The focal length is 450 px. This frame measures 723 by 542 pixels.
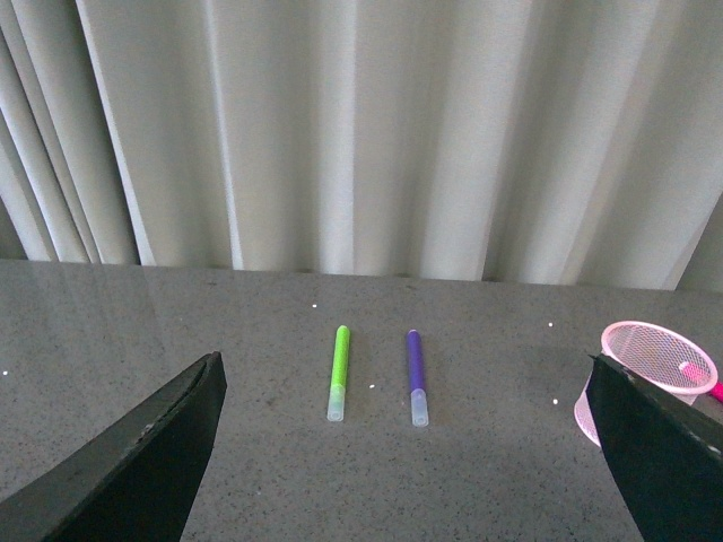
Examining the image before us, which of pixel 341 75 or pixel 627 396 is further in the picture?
pixel 341 75

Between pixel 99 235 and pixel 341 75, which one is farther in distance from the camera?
pixel 99 235

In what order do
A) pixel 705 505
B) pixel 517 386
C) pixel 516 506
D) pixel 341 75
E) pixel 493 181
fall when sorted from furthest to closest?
pixel 493 181
pixel 341 75
pixel 517 386
pixel 516 506
pixel 705 505

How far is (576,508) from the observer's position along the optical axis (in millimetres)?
368

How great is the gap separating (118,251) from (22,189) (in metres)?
0.140

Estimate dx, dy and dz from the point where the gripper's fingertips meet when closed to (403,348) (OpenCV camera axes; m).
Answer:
(0.041, 0.062, 0.430)

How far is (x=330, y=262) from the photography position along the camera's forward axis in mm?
667

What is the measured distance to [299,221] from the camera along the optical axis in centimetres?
66.0

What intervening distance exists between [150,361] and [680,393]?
0.509 meters

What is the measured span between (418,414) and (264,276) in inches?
12.83

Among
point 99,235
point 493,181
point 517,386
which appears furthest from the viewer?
point 99,235

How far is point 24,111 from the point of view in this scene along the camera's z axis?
53.5cm

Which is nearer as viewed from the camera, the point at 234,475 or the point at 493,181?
the point at 234,475

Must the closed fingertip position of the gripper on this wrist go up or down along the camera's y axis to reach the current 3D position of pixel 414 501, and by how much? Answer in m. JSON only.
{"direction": "down", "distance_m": 0.162}

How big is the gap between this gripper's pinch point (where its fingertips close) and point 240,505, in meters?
0.320

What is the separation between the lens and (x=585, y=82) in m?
0.535

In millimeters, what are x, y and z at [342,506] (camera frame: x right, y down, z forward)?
(-15, 184, 361)

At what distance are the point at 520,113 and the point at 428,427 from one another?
0.394 metres

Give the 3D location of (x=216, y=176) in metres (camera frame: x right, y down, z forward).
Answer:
(-0.198, -0.138, 0.616)

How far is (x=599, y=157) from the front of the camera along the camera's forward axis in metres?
0.566

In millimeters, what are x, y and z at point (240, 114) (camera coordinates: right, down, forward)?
(-148, -199, 547)

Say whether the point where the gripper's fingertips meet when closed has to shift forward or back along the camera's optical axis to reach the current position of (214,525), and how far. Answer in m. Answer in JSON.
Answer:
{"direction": "forward", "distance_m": 0.241}

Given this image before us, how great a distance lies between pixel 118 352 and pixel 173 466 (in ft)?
1.621

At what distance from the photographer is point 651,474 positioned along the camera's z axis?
8.1 cm

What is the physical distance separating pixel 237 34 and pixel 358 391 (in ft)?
1.359

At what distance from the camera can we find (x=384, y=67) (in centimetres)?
52.0

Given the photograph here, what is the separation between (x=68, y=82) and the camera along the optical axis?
0.519 m
